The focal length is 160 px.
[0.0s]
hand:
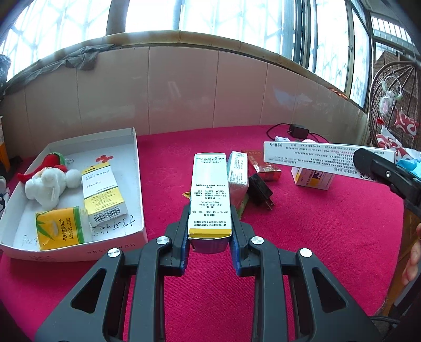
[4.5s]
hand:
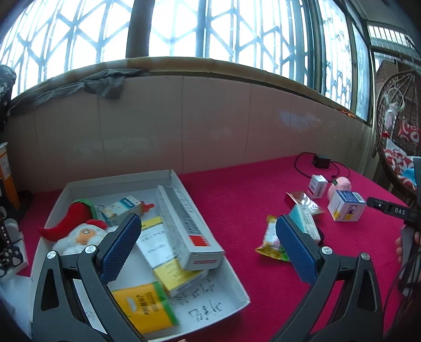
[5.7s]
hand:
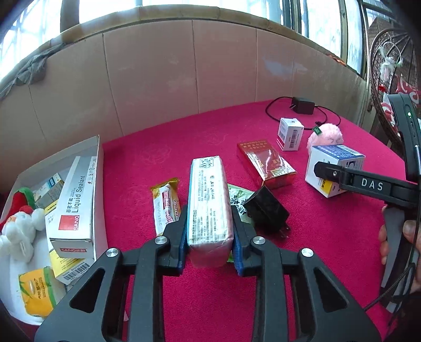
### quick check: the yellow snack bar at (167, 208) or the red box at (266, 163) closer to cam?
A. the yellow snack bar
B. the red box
A.

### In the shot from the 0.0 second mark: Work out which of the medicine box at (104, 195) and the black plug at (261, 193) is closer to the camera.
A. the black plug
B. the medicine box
B.

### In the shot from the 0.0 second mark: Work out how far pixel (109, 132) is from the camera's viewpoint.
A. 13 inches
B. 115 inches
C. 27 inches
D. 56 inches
A.

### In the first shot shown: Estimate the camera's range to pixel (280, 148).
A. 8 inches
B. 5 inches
A.

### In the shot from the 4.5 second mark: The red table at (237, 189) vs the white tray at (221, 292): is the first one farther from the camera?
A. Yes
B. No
A.

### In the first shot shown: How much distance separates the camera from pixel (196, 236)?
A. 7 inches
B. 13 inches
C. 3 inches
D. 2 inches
C.

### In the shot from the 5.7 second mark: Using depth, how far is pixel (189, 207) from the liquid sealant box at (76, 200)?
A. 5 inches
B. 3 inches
A.

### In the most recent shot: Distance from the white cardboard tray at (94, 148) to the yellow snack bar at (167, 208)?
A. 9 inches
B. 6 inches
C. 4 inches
A.

